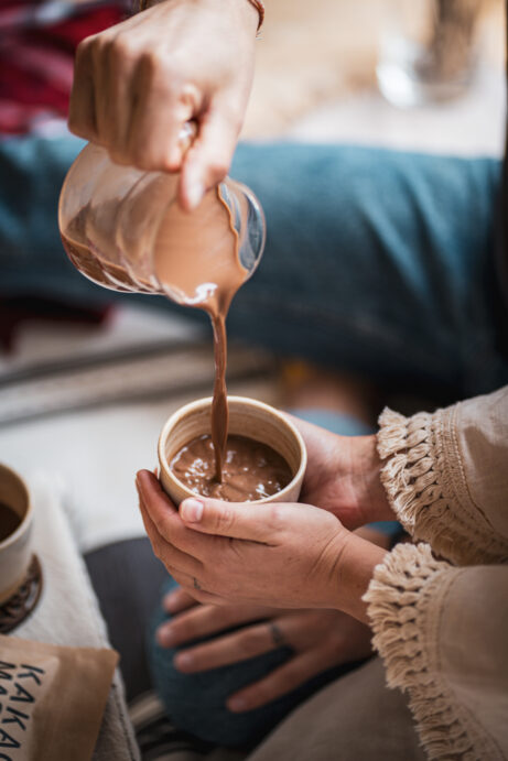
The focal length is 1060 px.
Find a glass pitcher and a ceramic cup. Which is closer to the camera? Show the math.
Glass pitcher: pixel (151, 227), depth ≈ 57.5 cm
Ceramic cup: pixel (239, 425), depth ≈ 70.6 cm
Comparison: 57.5 < 70.6
Answer: glass pitcher
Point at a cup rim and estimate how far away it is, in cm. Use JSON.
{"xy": [249, 403], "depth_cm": 69.2}
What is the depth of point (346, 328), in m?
0.94
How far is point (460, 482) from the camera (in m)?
0.66
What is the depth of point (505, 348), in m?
0.89
